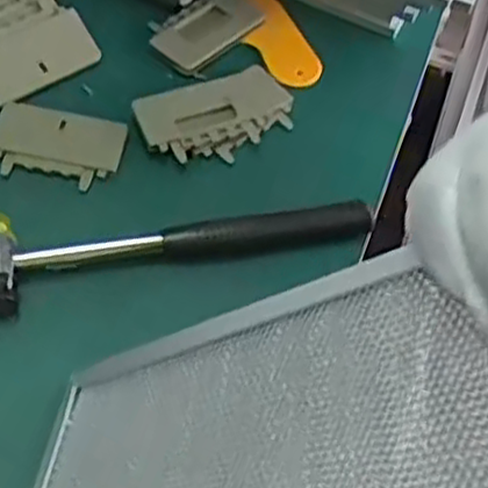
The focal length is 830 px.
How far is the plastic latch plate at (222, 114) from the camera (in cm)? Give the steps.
Edges: (142, 138), (293, 96)
Actual size ≈ 10.6 cm
Size in the image = √((293 − 142)² + (138 − 96)²) = 157 px
Distance = focal length × actual size ÷ size in the image = 830 × 10.6 ÷ 157 = 56.0 cm
